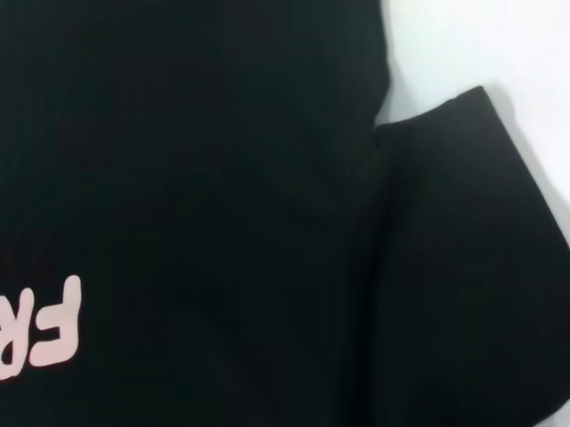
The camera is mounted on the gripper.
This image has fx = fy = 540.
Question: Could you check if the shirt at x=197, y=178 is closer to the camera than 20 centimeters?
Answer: no

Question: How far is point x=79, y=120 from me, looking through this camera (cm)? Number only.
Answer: 34.4

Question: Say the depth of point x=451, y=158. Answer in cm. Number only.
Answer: 22.1

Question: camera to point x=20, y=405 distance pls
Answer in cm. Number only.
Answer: 29.1

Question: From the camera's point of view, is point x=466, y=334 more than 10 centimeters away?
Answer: yes

